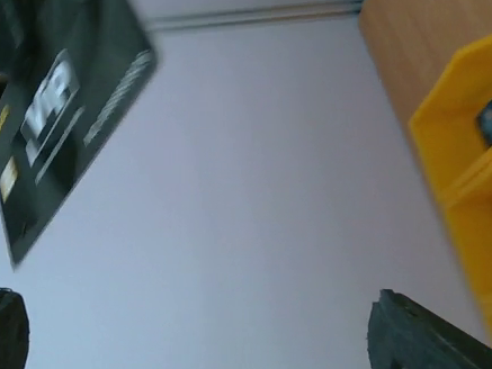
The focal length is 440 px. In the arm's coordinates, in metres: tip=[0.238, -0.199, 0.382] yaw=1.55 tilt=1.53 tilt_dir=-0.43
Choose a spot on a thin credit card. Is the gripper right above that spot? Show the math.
Thin credit card: pixel (57, 115)
Spot straight below the gripper: right of the picture
Gap right in the picture ≈ -0.050 m
Gap up in the picture ≈ -0.023 m
Picture right, in the arm's axes = (cos(yaw), sin(yaw)) = (cos(1.55), sin(1.55)) = (0.021, 1.000)
Picture up, in the arm's axes = (-sin(yaw), cos(yaw)) = (-1.000, 0.021)
Move = gap right · picture right + gap up · picture up = -0.050 · (0.021, 1.000) + (-0.023) · (-1.000, 0.021) = (0.022, -0.050) m
New position = tip + move = (0.238, -0.199) + (0.022, -0.050) = (0.260, -0.249) m
Length of the move = √(0.022² + (-0.050)²) = 0.055 m
Lined up (within 0.02 m)? 0.055 ≥ 0.02, so no
